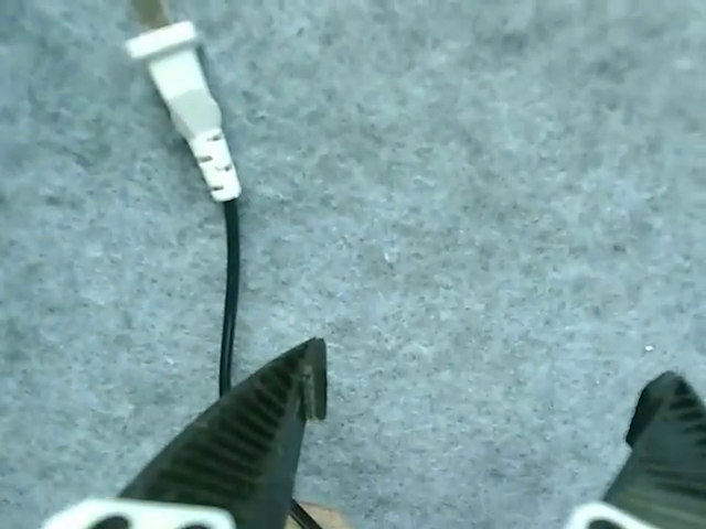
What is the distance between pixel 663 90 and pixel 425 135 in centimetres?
5.9

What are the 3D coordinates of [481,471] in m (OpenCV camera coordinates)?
(0.037, 0.065, 0.156)

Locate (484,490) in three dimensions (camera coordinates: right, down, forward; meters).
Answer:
(0.038, 0.072, 0.159)

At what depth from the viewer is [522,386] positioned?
0.147 metres

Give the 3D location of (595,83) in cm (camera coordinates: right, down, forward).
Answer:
(5.6, -4.4, 12.1)

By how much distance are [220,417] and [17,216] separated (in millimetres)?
81

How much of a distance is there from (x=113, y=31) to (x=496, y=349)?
4.99 inches

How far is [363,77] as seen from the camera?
11.9cm

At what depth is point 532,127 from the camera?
0.124m

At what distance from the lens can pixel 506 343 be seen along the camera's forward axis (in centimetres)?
14.3

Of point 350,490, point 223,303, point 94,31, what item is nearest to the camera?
point 94,31

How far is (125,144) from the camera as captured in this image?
0.122 meters

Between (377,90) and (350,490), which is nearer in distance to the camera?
(377,90)

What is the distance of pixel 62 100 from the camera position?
0.390ft

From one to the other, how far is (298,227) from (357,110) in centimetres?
3.3

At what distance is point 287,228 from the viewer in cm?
13.0

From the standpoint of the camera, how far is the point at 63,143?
0.122 meters

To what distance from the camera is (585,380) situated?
147mm

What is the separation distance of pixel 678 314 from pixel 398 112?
0.098 meters

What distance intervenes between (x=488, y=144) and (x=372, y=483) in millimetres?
108

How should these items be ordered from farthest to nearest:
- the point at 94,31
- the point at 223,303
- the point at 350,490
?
the point at 350,490 → the point at 223,303 → the point at 94,31

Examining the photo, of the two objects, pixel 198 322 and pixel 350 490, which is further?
pixel 350 490
